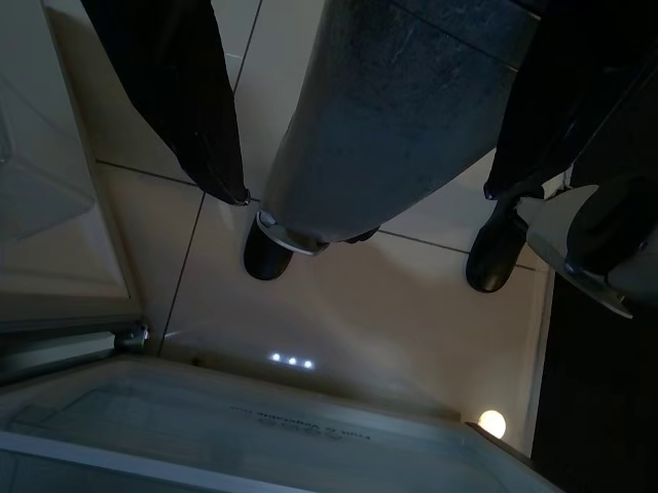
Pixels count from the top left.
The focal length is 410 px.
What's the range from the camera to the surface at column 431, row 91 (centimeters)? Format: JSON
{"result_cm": 10.1}
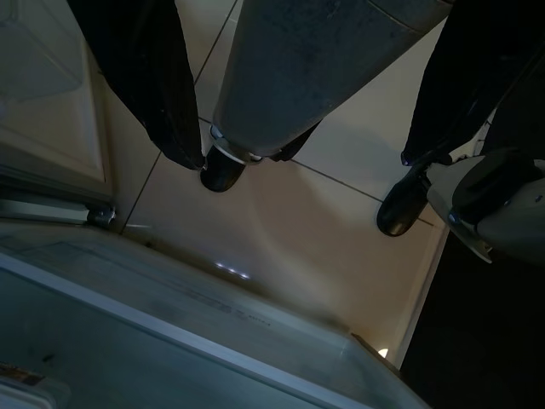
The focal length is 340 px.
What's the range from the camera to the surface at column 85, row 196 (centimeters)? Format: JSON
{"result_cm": 47.0}
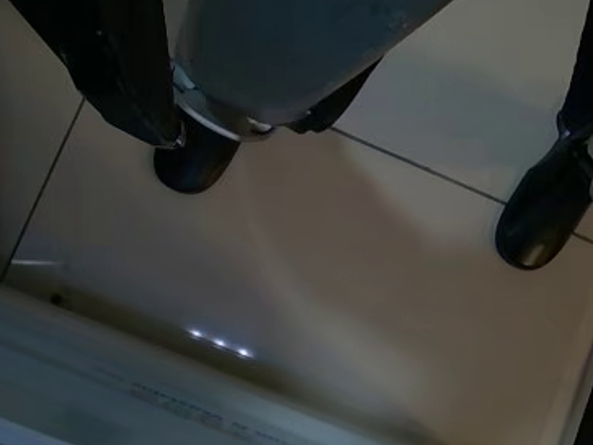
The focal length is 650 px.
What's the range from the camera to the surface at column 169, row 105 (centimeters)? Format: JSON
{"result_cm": 11.0}
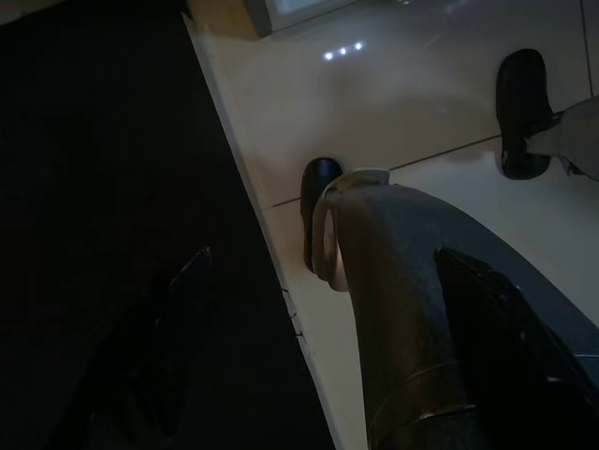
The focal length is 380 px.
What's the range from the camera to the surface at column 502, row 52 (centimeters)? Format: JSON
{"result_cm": 55.2}
